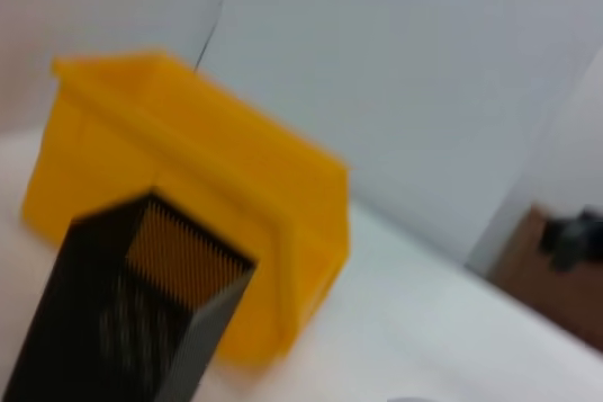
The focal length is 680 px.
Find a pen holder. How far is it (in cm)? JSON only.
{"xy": [125, 313], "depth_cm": 30.4}
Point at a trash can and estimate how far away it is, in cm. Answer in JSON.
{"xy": [210, 167], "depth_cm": 41.3}
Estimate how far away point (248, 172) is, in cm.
53.8
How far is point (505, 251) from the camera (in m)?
2.445
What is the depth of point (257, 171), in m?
0.535
